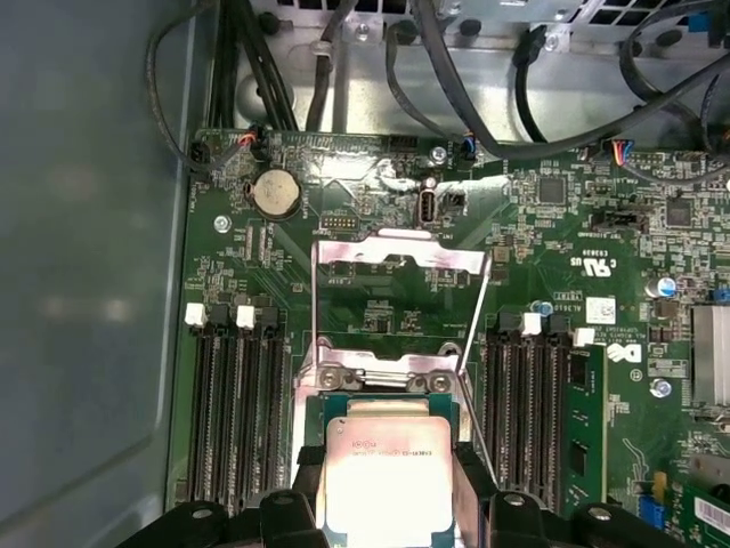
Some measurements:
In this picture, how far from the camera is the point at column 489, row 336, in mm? 194 mm
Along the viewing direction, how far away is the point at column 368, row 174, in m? 0.203 m
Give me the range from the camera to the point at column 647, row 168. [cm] 20.4 cm
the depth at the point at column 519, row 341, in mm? 190 mm
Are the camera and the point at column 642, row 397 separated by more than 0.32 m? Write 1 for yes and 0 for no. 0
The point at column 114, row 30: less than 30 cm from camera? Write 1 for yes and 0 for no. 1
